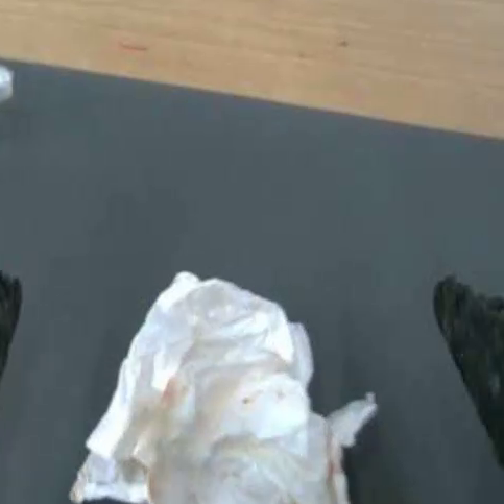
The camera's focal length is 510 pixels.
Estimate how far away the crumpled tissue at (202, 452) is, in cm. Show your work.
True size ≈ 5.9 cm
Edges: (88, 439), (343, 469)
Size in the image = √((343 − 88)² + (469 − 439)²) = 257 px
Depth = focal length × true size / size in the image = 510 × 5.9 / 257 = 11.7 cm
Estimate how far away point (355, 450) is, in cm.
13.9
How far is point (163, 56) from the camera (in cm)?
23.6
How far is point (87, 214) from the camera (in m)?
0.179
